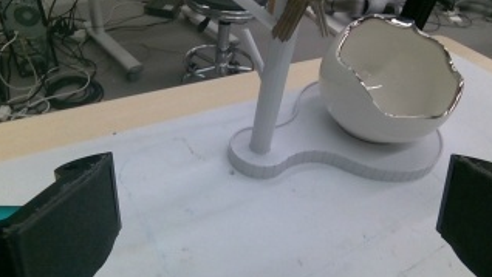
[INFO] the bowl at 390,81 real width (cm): 12.5
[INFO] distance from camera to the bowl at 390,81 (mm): 378
